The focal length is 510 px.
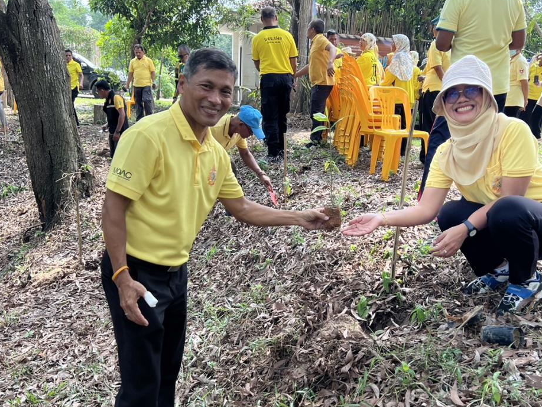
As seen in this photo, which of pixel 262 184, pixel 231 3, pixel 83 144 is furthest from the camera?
pixel 231 3

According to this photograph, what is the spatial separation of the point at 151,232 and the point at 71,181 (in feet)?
16.9

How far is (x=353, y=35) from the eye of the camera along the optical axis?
13735 mm

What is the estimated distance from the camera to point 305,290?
12.2 ft

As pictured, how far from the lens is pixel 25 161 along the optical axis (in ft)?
34.2

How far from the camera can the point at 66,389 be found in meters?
3.79

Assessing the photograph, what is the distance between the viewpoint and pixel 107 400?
11.6 ft

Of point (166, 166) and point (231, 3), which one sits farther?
point (231, 3)

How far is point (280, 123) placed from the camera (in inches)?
287

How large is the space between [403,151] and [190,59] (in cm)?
605

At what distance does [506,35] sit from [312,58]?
147 inches

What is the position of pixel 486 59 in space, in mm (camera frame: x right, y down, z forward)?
(1768, -1179, 4139)

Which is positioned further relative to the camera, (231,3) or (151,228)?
(231,3)

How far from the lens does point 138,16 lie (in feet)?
56.2

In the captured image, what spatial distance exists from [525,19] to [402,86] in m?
3.22

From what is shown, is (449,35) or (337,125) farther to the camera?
(337,125)

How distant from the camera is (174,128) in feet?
7.35

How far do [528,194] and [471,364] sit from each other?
1042 millimetres

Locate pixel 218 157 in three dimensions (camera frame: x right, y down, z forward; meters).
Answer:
(-0.25, -0.22, 2.52)

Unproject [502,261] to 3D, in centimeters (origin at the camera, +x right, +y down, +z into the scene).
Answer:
(144, 36, 308)

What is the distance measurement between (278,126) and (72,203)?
2989mm

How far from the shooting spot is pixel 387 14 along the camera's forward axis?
46.9ft

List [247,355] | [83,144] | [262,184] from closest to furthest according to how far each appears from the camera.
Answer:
[247,355] < [262,184] < [83,144]
